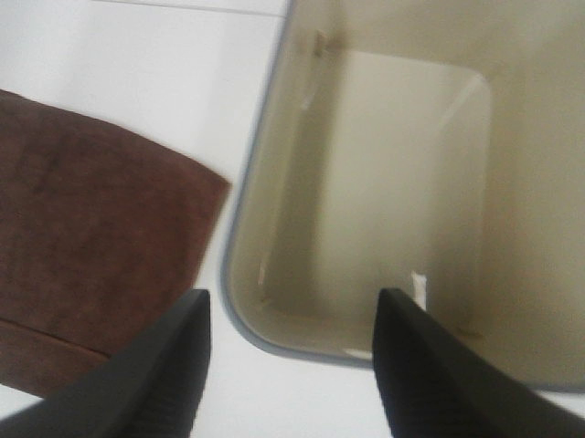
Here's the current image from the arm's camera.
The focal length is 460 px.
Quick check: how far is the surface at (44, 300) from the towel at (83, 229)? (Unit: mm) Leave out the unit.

68

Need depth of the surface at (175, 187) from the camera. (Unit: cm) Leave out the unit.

42.2

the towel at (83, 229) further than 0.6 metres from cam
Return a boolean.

false

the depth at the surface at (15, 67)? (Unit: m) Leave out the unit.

0.481

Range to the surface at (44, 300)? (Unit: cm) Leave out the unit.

40.0

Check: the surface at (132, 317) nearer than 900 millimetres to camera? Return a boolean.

true

